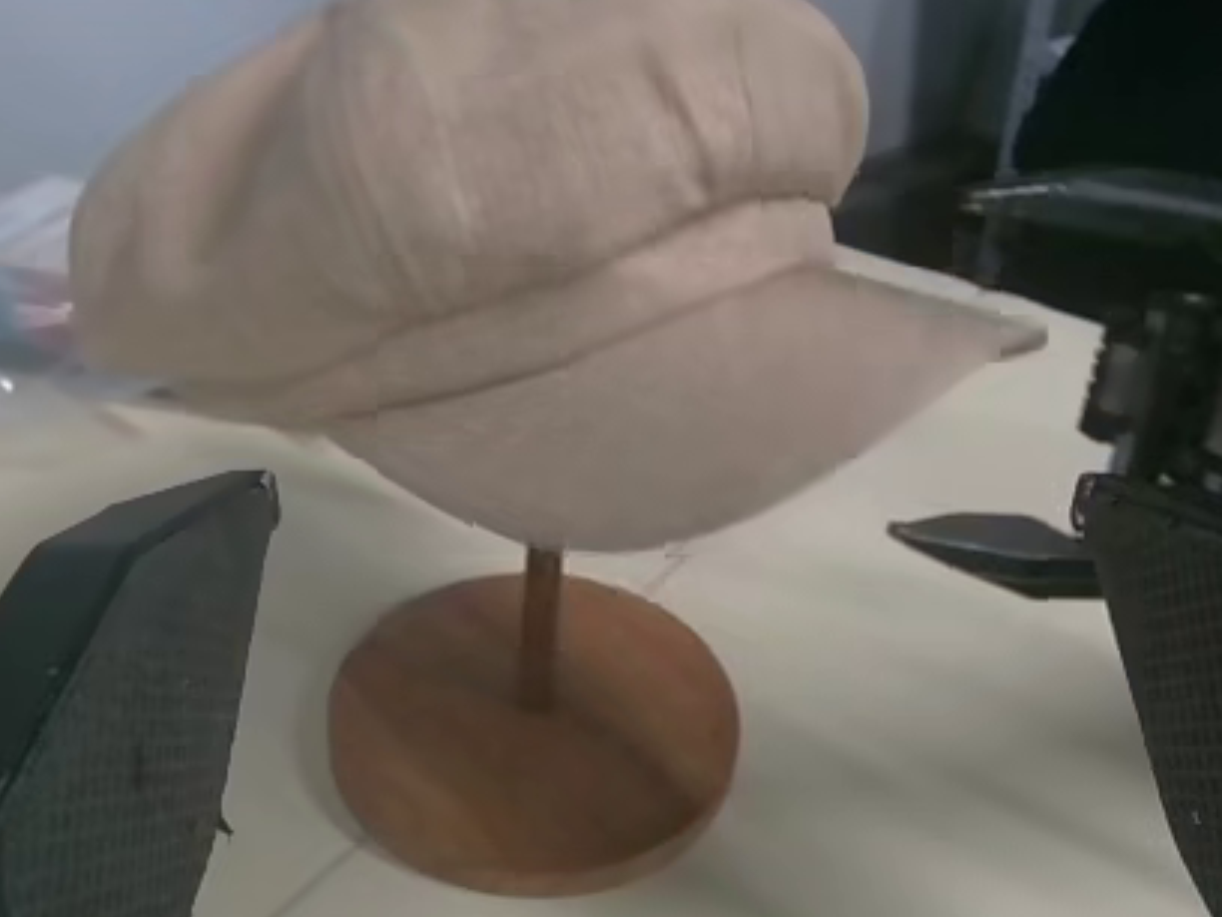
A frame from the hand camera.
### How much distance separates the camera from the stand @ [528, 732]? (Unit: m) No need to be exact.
approx. 0.38 m

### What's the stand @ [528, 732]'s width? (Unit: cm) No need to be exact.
approx. 13 cm

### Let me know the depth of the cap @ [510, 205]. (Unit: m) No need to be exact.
approx. 0.22 m

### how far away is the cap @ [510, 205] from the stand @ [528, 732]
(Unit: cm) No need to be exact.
approx. 21 cm

